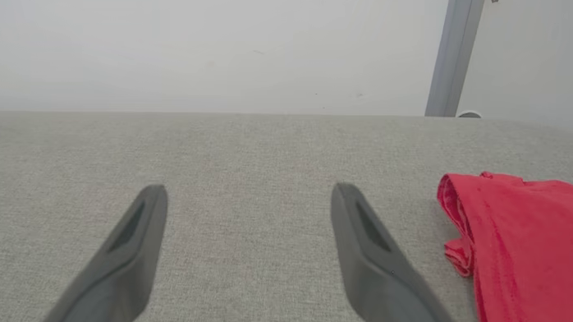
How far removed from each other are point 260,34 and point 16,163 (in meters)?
0.38

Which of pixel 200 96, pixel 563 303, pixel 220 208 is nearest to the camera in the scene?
pixel 563 303

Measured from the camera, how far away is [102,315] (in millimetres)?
69

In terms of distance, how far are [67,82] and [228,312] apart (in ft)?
1.83

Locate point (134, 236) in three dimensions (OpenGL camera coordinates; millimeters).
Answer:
(-33, -16, -85)

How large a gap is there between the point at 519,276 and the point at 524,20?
556mm

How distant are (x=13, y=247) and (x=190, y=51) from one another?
413 millimetres

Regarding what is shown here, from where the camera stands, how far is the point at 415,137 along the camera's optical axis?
16.42 inches

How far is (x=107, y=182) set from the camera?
1.133 ft

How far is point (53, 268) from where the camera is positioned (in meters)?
0.27

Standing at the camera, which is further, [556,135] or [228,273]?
[556,135]

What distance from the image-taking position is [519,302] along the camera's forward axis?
0.23 meters

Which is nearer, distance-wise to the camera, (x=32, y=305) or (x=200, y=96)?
(x=32, y=305)

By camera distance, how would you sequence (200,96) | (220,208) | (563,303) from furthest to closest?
(200,96) → (220,208) → (563,303)

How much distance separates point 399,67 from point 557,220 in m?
0.42

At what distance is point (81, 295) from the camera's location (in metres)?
0.07

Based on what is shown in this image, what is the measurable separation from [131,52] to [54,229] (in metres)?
0.39

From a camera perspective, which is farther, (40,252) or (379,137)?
(379,137)

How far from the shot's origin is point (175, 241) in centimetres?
29.1

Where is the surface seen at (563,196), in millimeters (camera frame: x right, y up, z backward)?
(185, -23, -292)

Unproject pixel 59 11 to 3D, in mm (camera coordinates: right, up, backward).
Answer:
(-349, 231, -568)

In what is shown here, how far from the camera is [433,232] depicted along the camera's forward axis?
304 millimetres

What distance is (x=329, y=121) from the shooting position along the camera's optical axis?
443 mm
